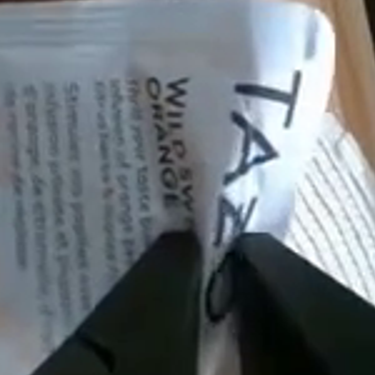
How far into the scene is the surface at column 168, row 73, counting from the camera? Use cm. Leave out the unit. 10.4
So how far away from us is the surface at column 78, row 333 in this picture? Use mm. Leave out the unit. 76
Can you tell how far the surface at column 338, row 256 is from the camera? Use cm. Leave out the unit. 24.6
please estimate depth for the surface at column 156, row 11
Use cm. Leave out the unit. 10.4
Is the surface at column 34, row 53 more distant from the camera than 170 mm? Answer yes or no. No.
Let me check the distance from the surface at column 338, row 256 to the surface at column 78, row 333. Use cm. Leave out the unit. 17.9
